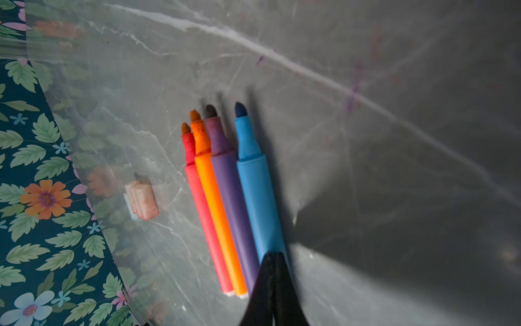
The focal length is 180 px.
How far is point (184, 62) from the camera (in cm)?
11.7
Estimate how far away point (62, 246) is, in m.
0.55
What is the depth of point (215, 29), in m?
0.10
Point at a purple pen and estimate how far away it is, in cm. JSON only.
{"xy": [225, 155], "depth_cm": 10.1}
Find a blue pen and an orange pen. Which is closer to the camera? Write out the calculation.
Blue pen: at (252, 163), depth ≈ 8.9 cm
Orange pen: at (203, 147), depth ≈ 11.2 cm
Comparison: 8.9 < 11.2
Closer: blue pen
